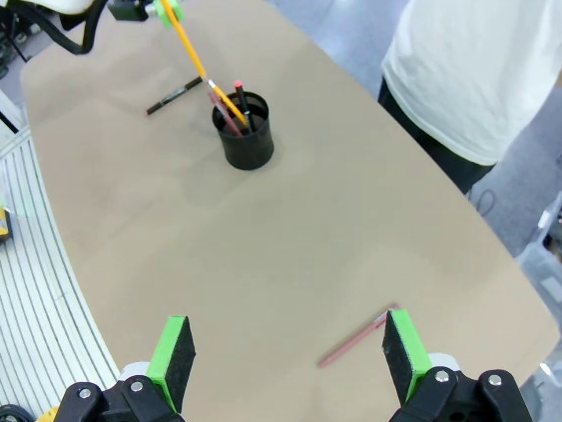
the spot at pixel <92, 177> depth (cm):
59.4
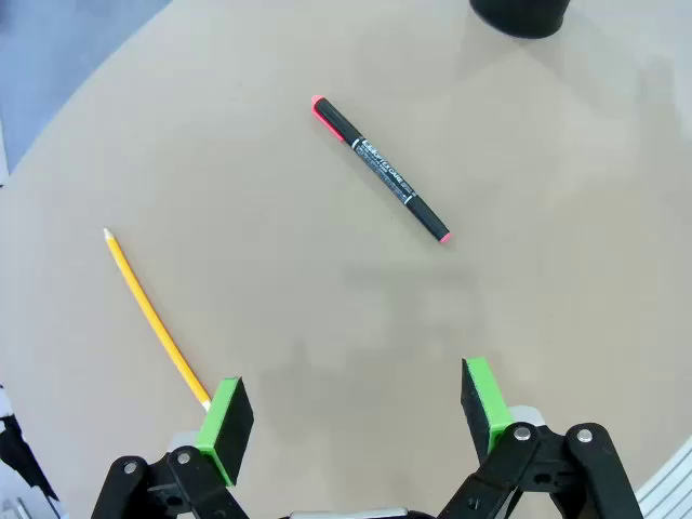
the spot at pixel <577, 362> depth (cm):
22.4
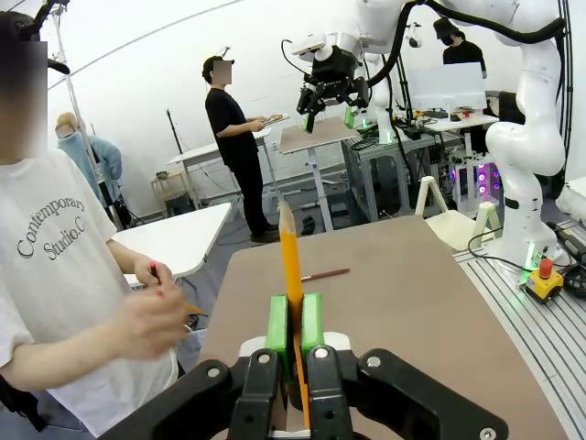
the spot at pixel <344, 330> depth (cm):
62.9
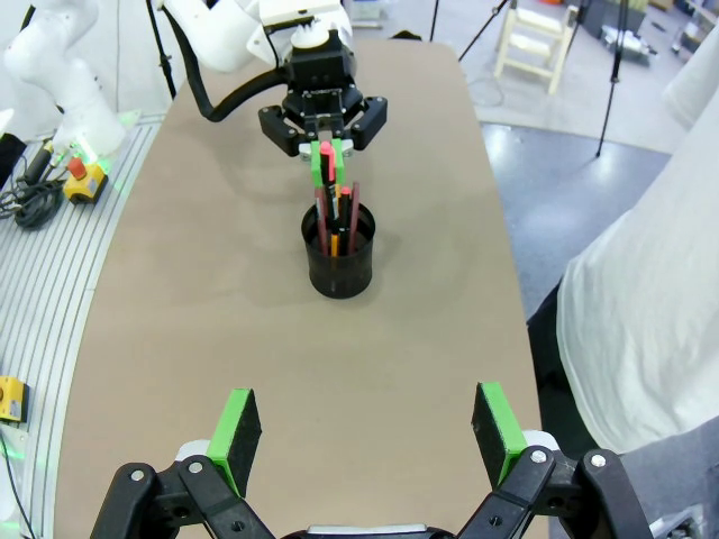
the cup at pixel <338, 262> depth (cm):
44.9
